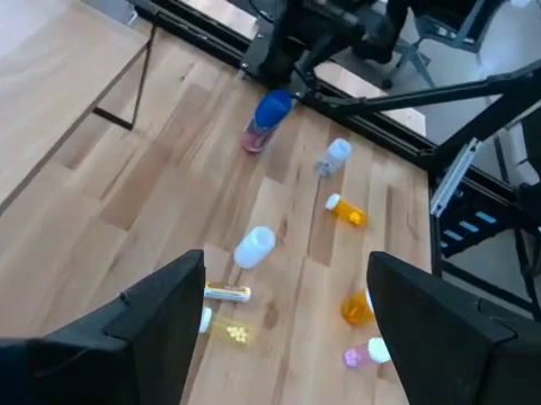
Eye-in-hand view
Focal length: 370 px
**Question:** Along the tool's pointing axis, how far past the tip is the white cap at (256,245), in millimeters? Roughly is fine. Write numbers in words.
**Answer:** Two hundred eighty-six millimetres

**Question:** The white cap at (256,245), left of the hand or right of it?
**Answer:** Left

